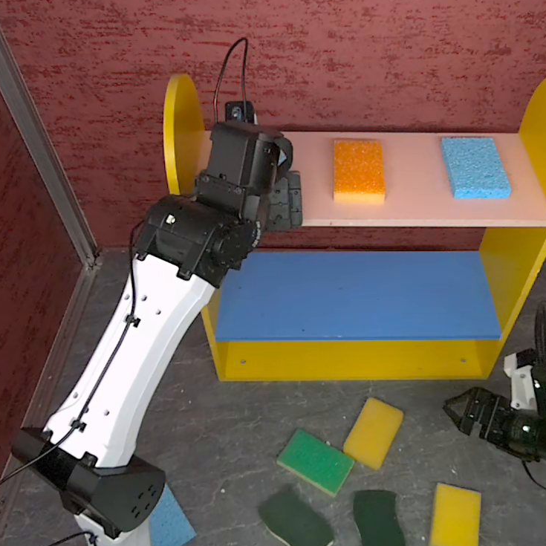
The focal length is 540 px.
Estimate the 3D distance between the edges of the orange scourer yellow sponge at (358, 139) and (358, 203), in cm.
11.7
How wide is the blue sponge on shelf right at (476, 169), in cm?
8.3
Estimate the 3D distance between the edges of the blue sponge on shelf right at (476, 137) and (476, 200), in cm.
12.1
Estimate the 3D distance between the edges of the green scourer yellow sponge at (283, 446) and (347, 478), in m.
0.123
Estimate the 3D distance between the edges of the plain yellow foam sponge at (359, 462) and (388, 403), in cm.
11.7
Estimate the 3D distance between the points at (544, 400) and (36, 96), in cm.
99.2
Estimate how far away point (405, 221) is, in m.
0.715
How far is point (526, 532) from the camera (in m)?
0.857
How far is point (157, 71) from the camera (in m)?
0.936
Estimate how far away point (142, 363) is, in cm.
45.8
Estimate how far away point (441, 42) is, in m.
0.889
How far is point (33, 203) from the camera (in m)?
1.052
